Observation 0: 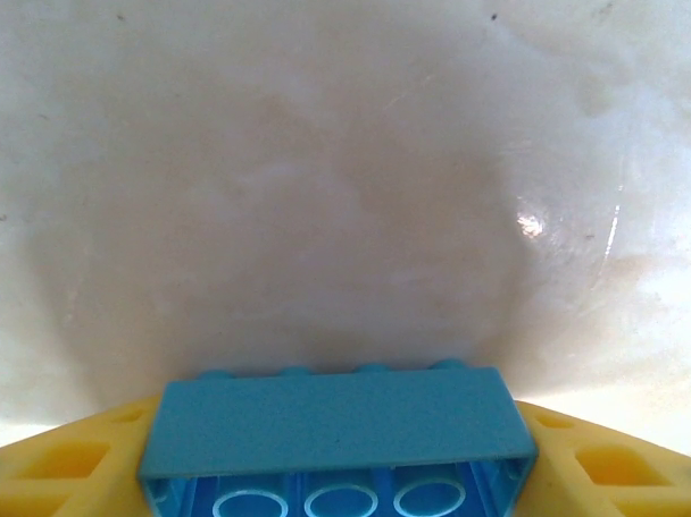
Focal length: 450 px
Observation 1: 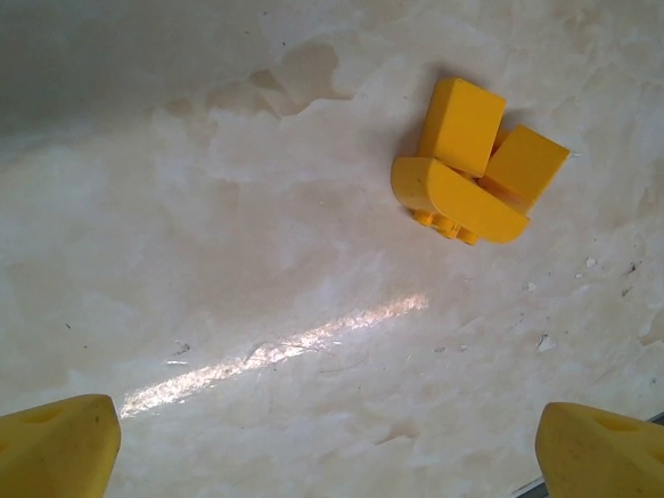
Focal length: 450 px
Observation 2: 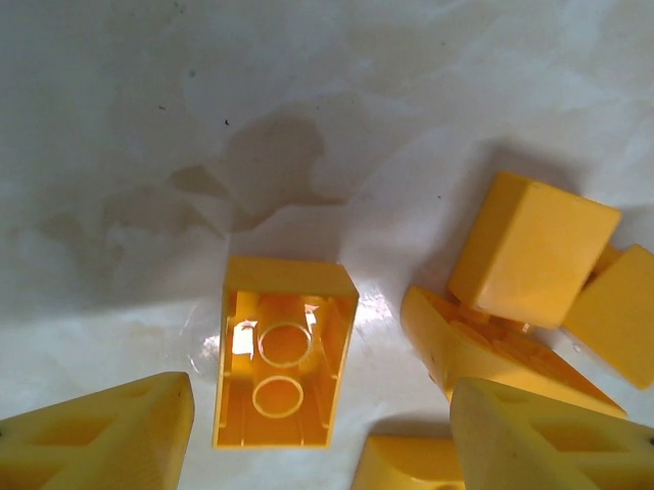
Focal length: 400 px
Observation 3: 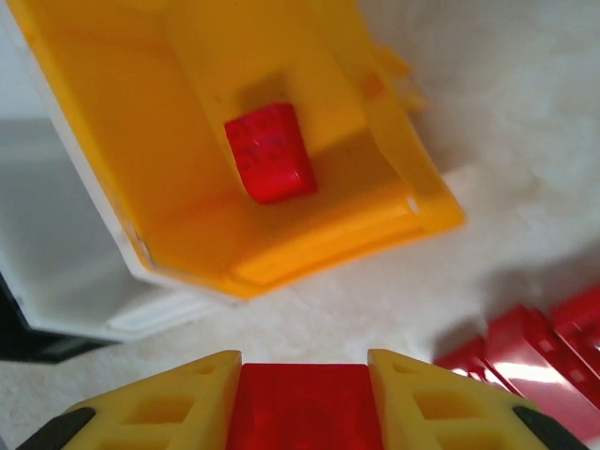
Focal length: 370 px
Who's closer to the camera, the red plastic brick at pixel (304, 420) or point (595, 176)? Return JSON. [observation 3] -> {"estimate": "red plastic brick at pixel (304, 420)"}
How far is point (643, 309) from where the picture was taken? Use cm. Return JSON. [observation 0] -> {"estimate_cm": 9.1}
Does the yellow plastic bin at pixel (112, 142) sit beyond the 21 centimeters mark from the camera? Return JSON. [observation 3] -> {"estimate": false}
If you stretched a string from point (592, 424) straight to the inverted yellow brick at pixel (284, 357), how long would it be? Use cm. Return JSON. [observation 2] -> {"estimate_cm": 6.5}
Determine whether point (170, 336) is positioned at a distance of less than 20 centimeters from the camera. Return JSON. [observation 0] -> {"estimate": true}
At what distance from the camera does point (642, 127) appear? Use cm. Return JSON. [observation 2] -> {"estimate_cm": 11.7}
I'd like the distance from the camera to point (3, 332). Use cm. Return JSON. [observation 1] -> {"estimate_cm": 16.9}
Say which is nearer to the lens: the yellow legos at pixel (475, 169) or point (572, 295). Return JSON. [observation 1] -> {"estimate": "yellow legos at pixel (475, 169)"}
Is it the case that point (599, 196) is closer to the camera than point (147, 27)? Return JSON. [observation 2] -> {"estimate": false}
